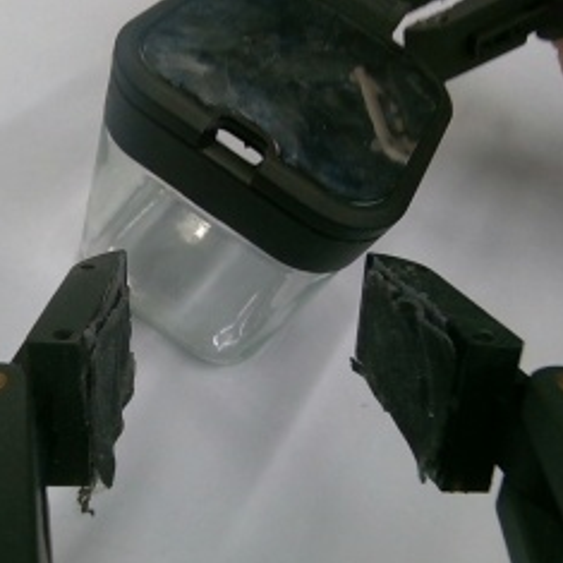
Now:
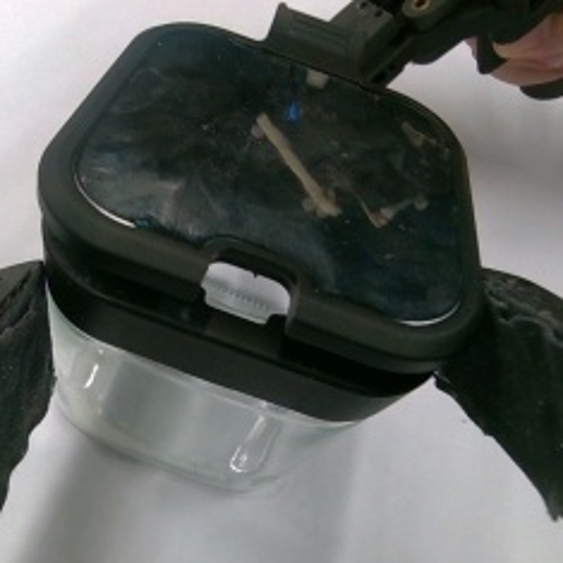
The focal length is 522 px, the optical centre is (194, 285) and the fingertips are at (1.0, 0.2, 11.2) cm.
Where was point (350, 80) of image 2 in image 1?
[380, 36]
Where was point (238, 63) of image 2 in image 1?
[292, 1]
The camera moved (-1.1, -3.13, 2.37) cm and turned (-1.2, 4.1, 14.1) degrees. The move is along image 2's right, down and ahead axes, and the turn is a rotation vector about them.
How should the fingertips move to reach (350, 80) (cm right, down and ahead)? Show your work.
In image 1: (380, 36)
Lens distortion: small
With the camera's turn undone = (380, 36) rotated by (1.2, -4.1, -14.1) degrees = (275, -6)
Disparity in y = -6 − 80 = -86 px
Pixels from centre = -6 − 285 = -291 px
Depth = (focal length × move down − pixels from centre × move ahead) / disparity = (522 × (-3.13) − (-291) × 2.37) / (-86) = (-1633.86 − (-689.67)) / (-86) = -944.19 / (-86) = 11.0 cm
Right of the camera = (x − centre x) × depth / focal length = (350 − 194) × 11.0 / 522 = 3.3 cm
Down from the camera = (y − centre y) × depth / focal length = (80 − 285) × 11.0 / 522 = -4.3 cm
Offset = (right, down, depth) − fingertips = (3.3, -4.3, 11.0) − (1.0, 0.2, 11.2) = (2.3, -4.5, -0.2) cm
Between the fingers? no
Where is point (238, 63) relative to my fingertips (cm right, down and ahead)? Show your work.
In image 1: (292, 1)
Lens distortion: small
With the camera's turn undone = (292, 1) rotated by (1.2, -4.1, -14.1) degrees = (182, -22)
Disparity in y = -22 − 63 = -85 px
Pixels from centre = -22 − 285 = -307 px
Depth = (focal length × move down − pixels from centre × move ahead) / disparity = (522 × (-3.13) − (-307) × 2.37) / (-85) = (-1633.86 − (-727.59)) / (-85) = -906.27 / (-85) = 10.7 cm
Right of the camera = (x − centre x) × depth / focal length = (238 − 194) × 10.7 / 522 = 0.9 cm
Down from the camera = (y − centre y) × depth / focal length = (63 − 285) × 10.7 / 522 = -4.6 cm
Offset = (right, down, depth) − fingertips = (0.9, -4.6, 10.7) − (1.0, 0.2, 11.2) = (-0.1, -4.8, -0.5) cm
Between the fingers? no
